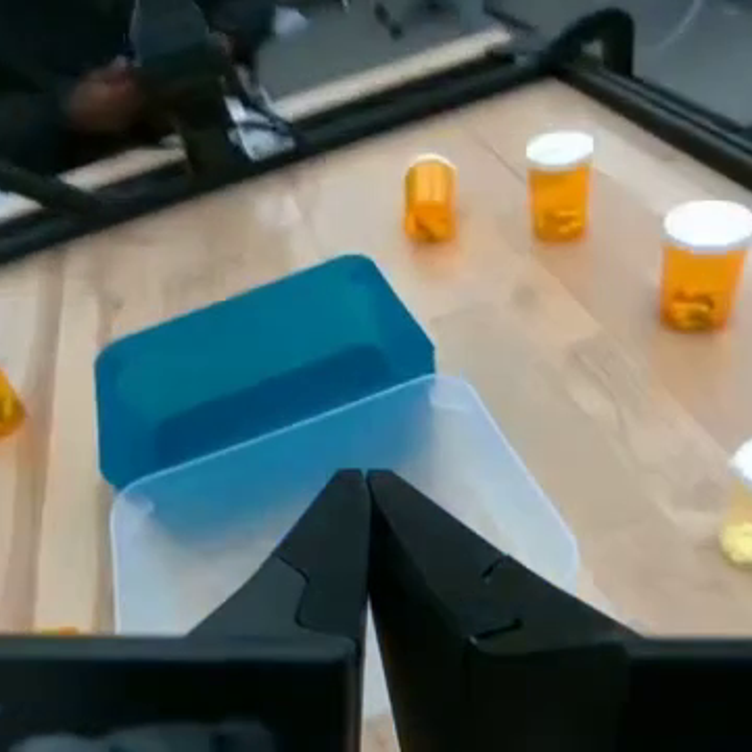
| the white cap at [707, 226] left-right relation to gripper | right |
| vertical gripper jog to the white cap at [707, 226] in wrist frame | 0.5 cm up |
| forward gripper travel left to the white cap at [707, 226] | 27.9 cm |
